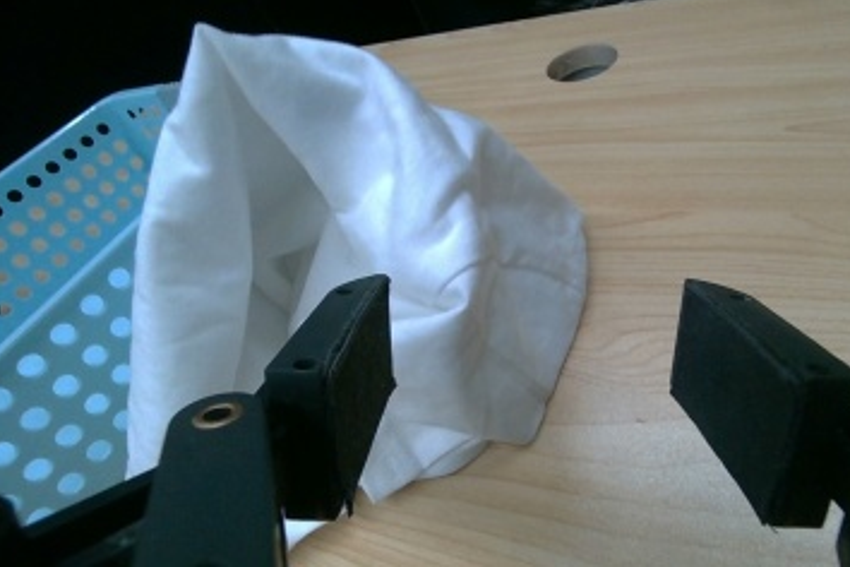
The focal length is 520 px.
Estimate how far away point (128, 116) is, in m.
0.384
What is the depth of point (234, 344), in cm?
17.5
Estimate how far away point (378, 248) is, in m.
0.158
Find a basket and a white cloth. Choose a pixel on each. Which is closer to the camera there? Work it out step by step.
Basket: pixel (61, 203), depth ≈ 36.5 cm
White cloth: pixel (327, 181), depth ≈ 17.0 cm
Comparison: 17.0 < 36.5
Closer to the camera: white cloth
